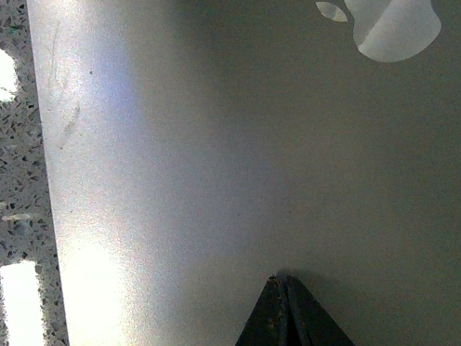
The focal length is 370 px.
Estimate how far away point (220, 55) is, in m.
0.11
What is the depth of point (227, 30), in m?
0.11
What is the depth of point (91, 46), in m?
0.11
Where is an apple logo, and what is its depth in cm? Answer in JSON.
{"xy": [391, 17], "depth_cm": 10.6}
